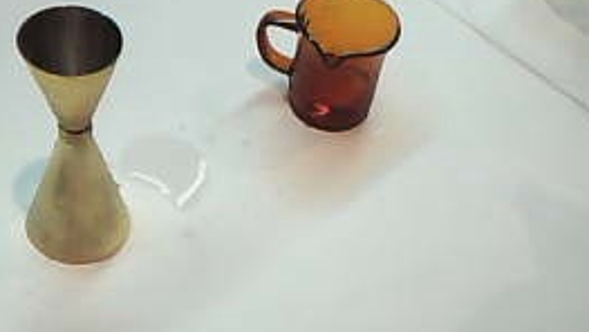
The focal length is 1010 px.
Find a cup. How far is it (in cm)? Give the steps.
Location: (346, 28)
Endpoints: (289, 82), (397, 18)
Size in the image = sqrt((397 - 289)^2 + (82 - 18)^2) = 126 px
Physical size: about 7.0 cm
Distance = focal length * physical size / size in the image = 1010 * 7.0 / 126 = 56.1 cm
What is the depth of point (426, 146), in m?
0.592
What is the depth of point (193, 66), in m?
0.604
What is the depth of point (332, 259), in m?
0.530
